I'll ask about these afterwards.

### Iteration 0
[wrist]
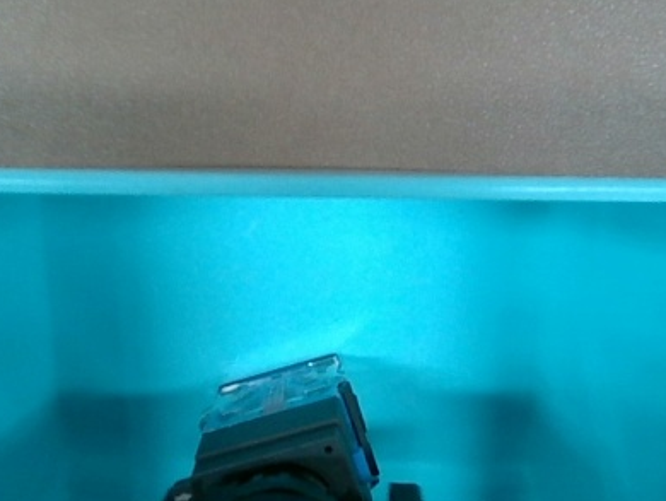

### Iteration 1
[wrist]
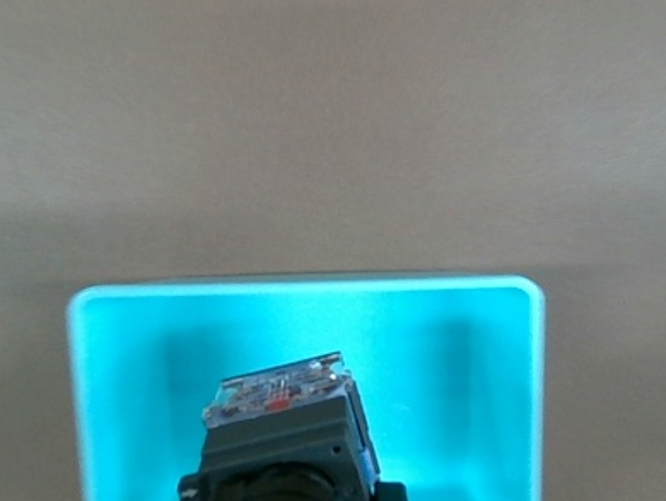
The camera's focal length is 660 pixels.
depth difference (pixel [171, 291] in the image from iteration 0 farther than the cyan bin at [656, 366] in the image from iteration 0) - 5.1 cm
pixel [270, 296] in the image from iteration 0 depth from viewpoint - 17.7 cm
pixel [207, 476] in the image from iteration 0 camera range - 13.7 cm
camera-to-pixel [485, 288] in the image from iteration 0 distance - 17.6 cm
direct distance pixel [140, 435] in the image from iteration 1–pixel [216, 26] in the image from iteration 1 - 16.0 cm
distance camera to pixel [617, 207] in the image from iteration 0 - 14.5 cm
